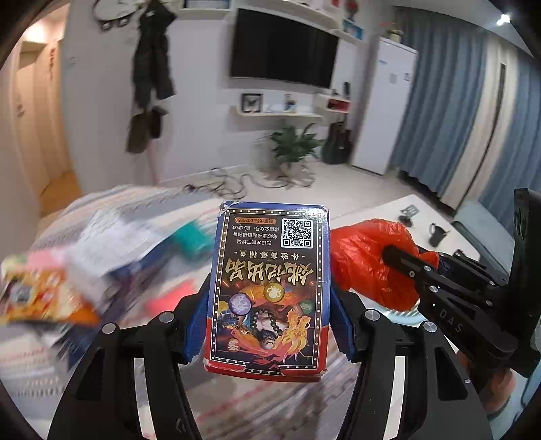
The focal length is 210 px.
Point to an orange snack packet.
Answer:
(44, 298)

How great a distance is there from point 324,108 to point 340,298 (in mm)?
2122

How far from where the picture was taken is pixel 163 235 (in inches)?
8.52

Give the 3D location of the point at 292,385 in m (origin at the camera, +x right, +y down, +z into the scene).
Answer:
(0.020, 0.152, 0.152)

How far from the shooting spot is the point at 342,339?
72mm

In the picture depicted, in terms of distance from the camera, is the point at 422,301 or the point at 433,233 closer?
the point at 422,301

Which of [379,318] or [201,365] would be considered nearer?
[379,318]

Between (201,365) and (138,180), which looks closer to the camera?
(201,365)

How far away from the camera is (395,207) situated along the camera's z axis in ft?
3.38

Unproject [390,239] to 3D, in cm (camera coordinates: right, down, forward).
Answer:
(9.7, 1.3, 15.0)

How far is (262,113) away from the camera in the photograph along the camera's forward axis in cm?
155.7

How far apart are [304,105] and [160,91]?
140.5 cm

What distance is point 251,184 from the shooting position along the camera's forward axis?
1761 mm

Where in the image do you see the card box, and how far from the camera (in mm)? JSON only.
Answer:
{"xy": [269, 291], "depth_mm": 91}

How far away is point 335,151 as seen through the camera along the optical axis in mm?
2260

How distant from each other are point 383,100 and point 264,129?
1369 millimetres

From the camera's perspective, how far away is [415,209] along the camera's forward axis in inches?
34.96

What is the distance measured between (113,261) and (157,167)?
1.64 m

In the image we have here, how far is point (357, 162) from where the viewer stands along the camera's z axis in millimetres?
2296
